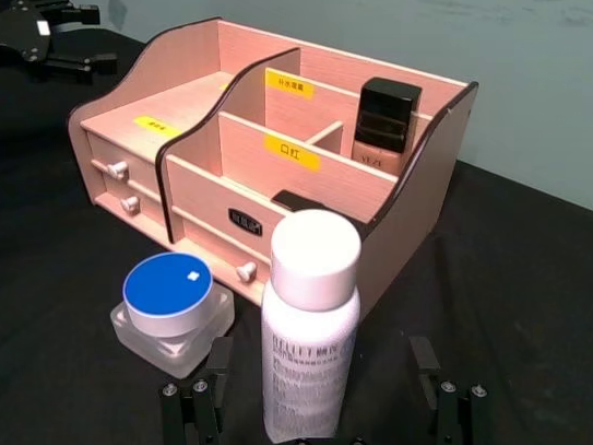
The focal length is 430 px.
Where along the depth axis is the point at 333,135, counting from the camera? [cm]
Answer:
34.2 cm
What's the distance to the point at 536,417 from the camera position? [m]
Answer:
0.264 m
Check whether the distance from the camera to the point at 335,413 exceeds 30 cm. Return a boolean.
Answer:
false
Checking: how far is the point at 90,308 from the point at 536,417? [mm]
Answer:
310 mm
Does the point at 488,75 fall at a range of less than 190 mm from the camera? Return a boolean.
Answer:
false
